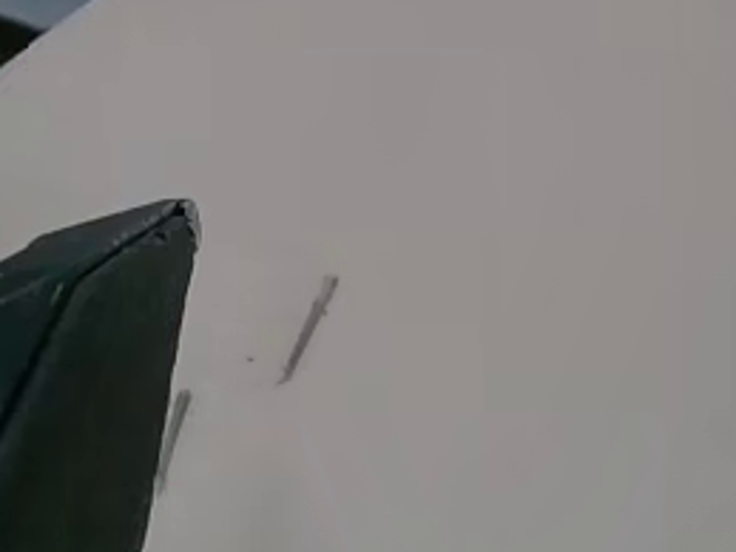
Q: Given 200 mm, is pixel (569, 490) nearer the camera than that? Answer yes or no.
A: yes
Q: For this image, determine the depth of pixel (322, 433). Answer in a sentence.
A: It's roughly 168 mm from the lens.
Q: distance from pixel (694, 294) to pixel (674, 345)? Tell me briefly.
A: ~12 mm
